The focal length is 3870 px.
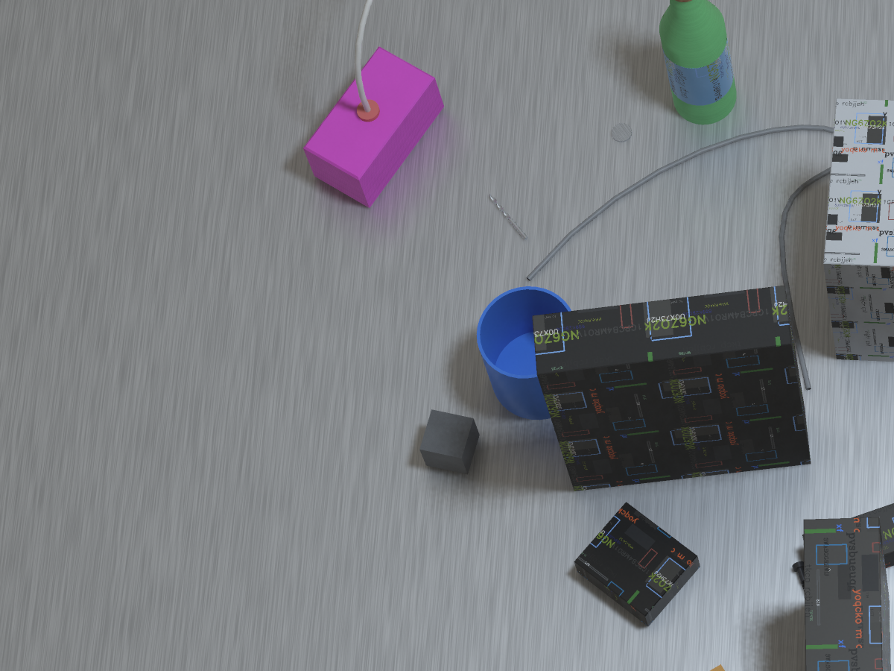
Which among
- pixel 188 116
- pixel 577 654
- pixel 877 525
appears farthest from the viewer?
pixel 188 116

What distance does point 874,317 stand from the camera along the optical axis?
3424 mm

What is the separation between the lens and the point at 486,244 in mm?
3619

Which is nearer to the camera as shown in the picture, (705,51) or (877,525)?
(877,525)

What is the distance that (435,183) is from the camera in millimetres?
3653

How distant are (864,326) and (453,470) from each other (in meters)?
0.397

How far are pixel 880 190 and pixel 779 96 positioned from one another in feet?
1.016

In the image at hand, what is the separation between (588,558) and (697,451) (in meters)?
0.136

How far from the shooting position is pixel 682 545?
3441mm

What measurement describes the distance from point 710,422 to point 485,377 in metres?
0.271

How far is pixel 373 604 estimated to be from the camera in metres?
3.492

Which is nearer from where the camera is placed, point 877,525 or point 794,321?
point 877,525

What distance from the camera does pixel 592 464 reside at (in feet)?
11.324

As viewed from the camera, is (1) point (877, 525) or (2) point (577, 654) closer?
(1) point (877, 525)

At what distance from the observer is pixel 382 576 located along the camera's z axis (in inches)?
137.86

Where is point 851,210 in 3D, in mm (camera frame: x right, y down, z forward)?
(349, -108, 3346)

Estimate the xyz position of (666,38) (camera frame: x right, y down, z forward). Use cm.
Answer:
(19.9, -26.9, 351.2)

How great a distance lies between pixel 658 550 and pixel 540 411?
179 millimetres

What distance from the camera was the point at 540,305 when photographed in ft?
11.536

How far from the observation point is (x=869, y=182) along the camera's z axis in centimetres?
335.4

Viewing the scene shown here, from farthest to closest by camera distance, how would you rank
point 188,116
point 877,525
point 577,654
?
point 188,116, point 577,654, point 877,525

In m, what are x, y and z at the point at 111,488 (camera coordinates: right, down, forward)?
(-0.310, 0.141, 3.576)

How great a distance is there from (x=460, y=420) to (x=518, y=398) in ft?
0.184
